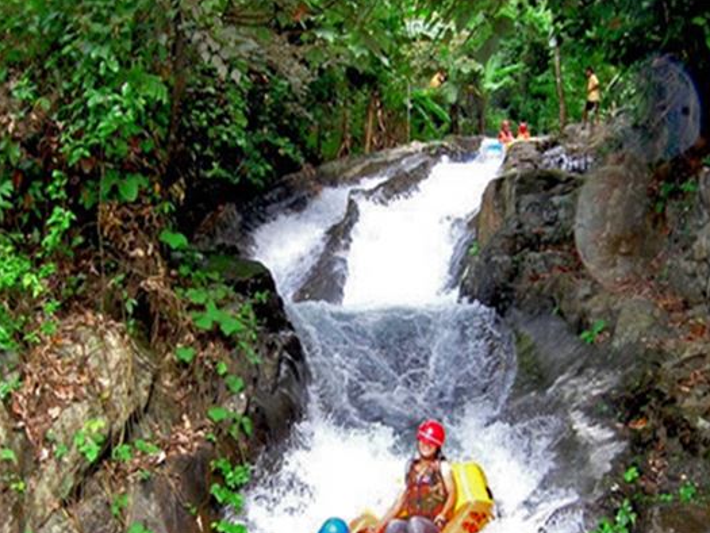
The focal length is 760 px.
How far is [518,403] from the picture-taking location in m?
7.38

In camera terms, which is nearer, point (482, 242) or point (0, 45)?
point (0, 45)

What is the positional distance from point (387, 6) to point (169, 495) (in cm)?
392

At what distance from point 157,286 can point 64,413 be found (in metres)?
1.45

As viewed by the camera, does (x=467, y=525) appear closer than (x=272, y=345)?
Yes

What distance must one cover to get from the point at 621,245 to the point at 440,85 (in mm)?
13455

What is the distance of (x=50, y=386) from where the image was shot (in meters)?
5.51

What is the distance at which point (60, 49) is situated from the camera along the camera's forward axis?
250 inches

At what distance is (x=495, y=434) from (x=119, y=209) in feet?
13.1

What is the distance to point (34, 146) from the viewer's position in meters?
6.30

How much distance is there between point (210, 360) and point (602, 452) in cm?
332

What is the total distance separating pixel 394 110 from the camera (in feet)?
59.4

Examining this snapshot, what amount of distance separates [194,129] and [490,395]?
4509mm

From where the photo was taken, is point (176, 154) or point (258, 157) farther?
point (258, 157)

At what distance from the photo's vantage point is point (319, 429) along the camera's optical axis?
24.0 ft

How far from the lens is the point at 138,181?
6.44 m

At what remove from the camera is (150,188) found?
6.78 meters

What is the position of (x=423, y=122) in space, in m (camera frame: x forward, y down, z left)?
(19.67, -3.73, -1.78)

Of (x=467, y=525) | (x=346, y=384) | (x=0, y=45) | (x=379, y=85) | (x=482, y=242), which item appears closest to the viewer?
(x=467, y=525)

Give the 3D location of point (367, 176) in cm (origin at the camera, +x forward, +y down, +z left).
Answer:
(1452, -172, -23)

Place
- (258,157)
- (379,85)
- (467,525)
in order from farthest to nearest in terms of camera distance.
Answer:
(379,85) > (258,157) > (467,525)

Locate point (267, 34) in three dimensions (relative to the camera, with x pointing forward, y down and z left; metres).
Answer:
(6.05, -1.86, 0.70)

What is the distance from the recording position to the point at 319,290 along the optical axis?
422 inches
